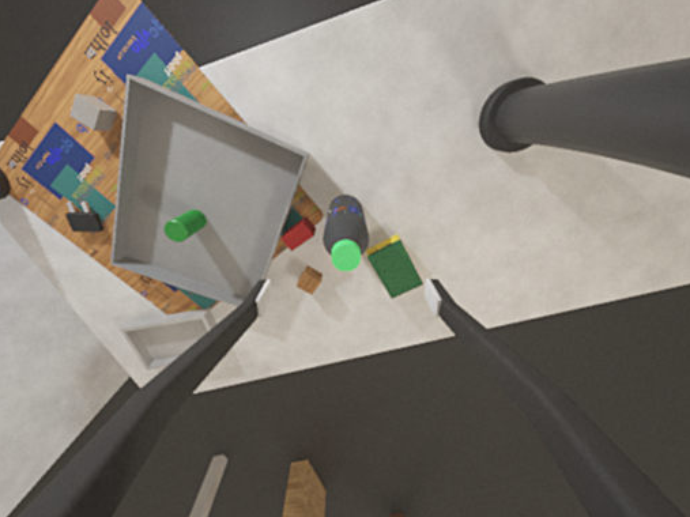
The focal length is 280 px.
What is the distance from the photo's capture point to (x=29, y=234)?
0.456m

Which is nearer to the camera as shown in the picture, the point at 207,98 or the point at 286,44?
the point at 286,44

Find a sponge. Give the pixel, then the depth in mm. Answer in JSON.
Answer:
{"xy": [393, 267], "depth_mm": 446}

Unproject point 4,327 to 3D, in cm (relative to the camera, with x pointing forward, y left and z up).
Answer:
(54.8, 67.3, -13.6)

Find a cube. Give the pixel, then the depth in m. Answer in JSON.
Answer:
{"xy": [93, 112], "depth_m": 0.352}

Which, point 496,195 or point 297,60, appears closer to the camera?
point 297,60

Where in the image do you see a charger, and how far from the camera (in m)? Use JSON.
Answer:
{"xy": [83, 219], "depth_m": 0.430}

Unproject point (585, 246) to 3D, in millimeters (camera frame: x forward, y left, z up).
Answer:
(464, -406, 19)

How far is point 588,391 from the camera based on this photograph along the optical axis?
191.9 centimetres

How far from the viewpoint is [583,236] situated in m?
0.456

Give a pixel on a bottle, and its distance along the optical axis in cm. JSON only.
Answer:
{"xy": [346, 233], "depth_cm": 29.8}

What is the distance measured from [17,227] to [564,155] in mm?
863

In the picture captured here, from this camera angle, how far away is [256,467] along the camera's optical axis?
2.297 meters

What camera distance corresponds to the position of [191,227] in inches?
15.56

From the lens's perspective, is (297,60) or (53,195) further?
(53,195)

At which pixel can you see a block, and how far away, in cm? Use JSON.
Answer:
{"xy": [298, 233], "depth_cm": 41.5}

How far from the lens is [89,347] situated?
685mm

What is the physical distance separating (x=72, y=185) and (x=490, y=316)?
2.406 ft

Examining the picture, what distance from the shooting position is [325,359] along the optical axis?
1.874 ft

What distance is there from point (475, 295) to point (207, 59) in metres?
1.332

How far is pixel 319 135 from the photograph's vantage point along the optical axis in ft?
1.286

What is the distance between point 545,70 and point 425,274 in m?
0.325

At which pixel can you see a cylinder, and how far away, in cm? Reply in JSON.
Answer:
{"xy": [185, 225], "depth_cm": 38.5}
